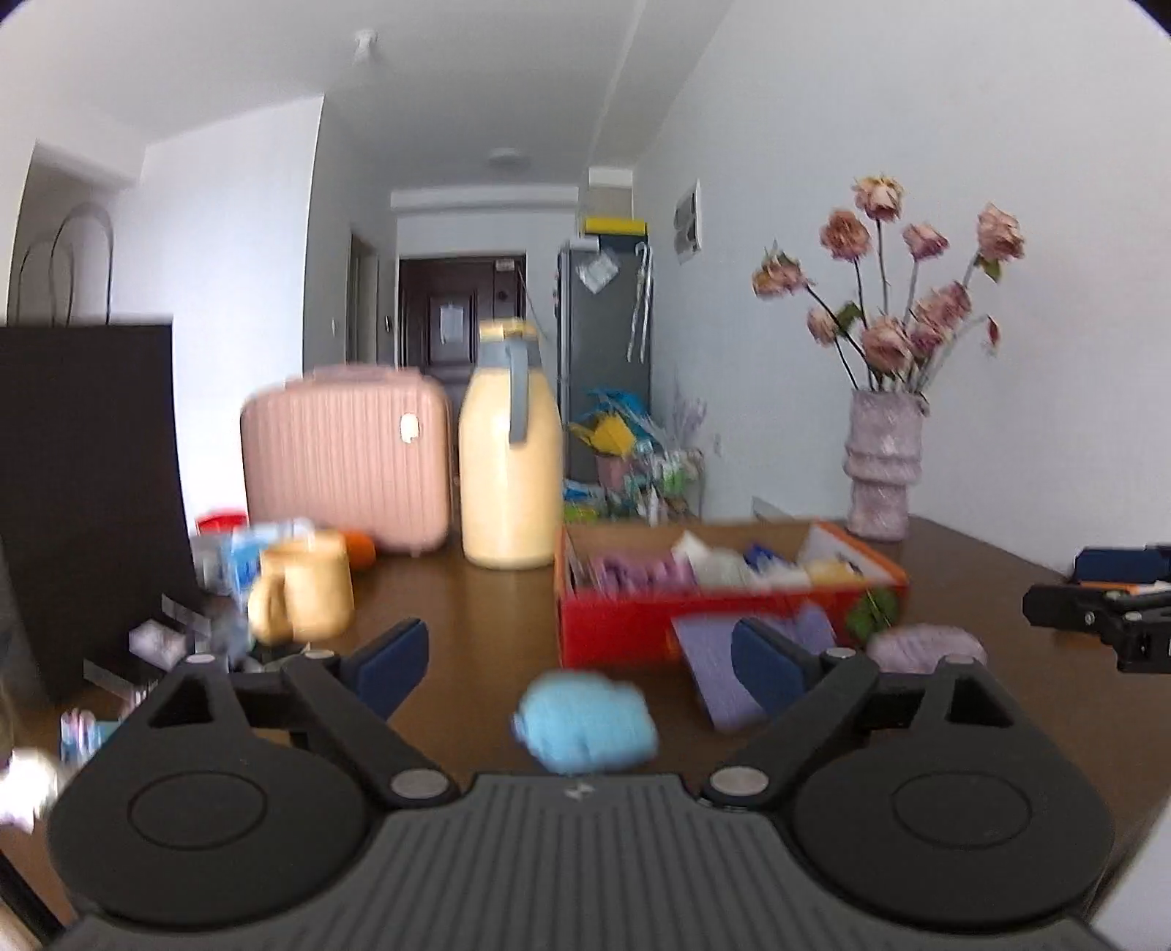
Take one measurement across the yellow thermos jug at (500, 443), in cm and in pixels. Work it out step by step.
Real size ≈ 13.7 cm
Endpoints: (457, 445), (562, 442)
Size in pixels = √((562 − 457)² + (445 − 442)²) = 105 px
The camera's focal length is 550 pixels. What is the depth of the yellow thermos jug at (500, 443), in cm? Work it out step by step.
Distance from the camera = focal length × real size ÷ size in pixels = 550 × 13.7 ÷ 105 = 71.8 cm
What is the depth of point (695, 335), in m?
2.464
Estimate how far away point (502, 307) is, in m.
4.863
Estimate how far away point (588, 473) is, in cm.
339.9
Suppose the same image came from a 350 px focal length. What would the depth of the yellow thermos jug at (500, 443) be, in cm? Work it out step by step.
Distance from the camera = focal length × real size ÷ size in pixels = 350 × 13.7 ÷ 105 = 45.7 cm
